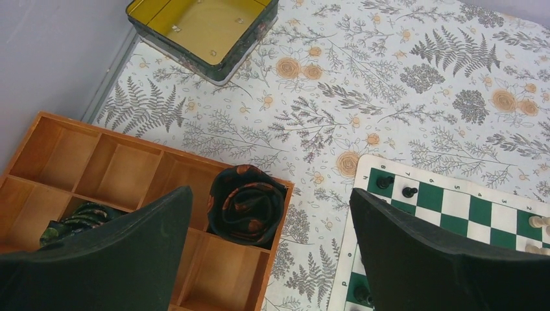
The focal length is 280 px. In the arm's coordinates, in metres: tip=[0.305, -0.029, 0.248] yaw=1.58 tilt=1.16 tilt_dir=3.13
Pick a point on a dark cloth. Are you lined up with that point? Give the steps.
Dark cloth: pixel (247, 194)
Spot straight below the gripper: (265, 220)
Error right in the picture ≈ -0.023 m
Error up in the picture ≈ 0.029 m
Picture right, in the arm's axes = (cos(yaw), sin(yaw)) = (cos(1.58), sin(1.58)) = (-0.009, 1.000)
Picture up, in the arm's axes = (-sin(yaw), cos(yaw)) = (-1.000, -0.009)
Move = error right × picture right + error up × picture up = -0.023 × (-0.009, 1.000) + 0.029 × (-1.000, -0.009) = (-0.029, -0.023) m
Goal = tip + move = (0.305, -0.029) + (-0.029, -0.023) = (0.276, -0.052) m
Length of the move = √((-0.029)² + (-0.023)²) = 0.037 m
Lined up (within 0.02 m)? 0.037 ≥ 0.02, so no
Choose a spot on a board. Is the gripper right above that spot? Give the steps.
Board: pixel (486, 214)
Spot straight below the gripper: (265, 220)
Error right in the picture ≈ 0.319 m
Error up in the picture ≈ 0.012 m
Picture right, in the arm's axes = (cos(yaw), sin(yaw)) = (cos(1.58), sin(1.58)) = (-0.009, 1.000)
Picture up, in the arm's axes = (-sin(yaw), cos(yaw)) = (-1.000, -0.009)
Move = error right × picture right + error up × picture up = 0.319 × (-0.009, 1.000) + 0.012 × (-1.000, -0.009) = (-0.015, 0.319) m
Goal = tip + move = (0.305, -0.029) + (-0.015, 0.319) = (0.290, 0.290) m
Length of the move = √((-0.015)² + 0.319²) = 0.319 m
Lined up (within 0.02 m)? 0.319 ≥ 0.02, so no
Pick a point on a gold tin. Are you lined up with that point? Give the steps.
Gold tin: pixel (207, 32)
Spot straight below the gripper: (265, 220)
Error right in the picture ≈ -0.099 m
Error up in the picture ≈ 0.305 m
Picture right, in the arm's axes = (cos(yaw), sin(yaw)) = (cos(1.58), sin(1.58)) = (-0.009, 1.000)
Picture up, in the arm's axes = (-sin(yaw), cos(yaw)) = (-1.000, -0.009)
Move = error right × picture right + error up × picture up = -0.099 × (-0.009, 1.000) + 0.305 × (-1.000, -0.009) = (-0.304, -0.102) m
Goal = tip + move = (0.305, -0.029) + (-0.304, -0.102) = (0.001, -0.131) m
Length of the move = √((-0.304)² + (-0.102)²) = 0.321 m
Lined up (within 0.02 m)? 0.321 ≥ 0.02, so no
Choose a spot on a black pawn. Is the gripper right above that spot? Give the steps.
Black pawn: pixel (409, 191)
Spot straight below the gripper: (265, 220)
Error right in the picture ≈ 0.205 m
Error up in the picture ≈ 0.043 m
Picture right, in the arm's axes = (cos(yaw), sin(yaw)) = (cos(1.58), sin(1.58)) = (-0.009, 1.000)
Picture up, in the arm's axes = (-sin(yaw), cos(yaw)) = (-1.000, -0.009)
Move = error right × picture right + error up × picture up = 0.205 × (-0.009, 1.000) + 0.043 × (-1.000, -0.009) = (-0.045, 0.205) m
Goal = tip + move = (0.305, -0.029) + (-0.045, 0.205) = (0.260, 0.176) m
Length of the move = √((-0.045)² + 0.205²) = 0.210 m
Lined up (within 0.02 m)? 0.210 ≥ 0.02, so no
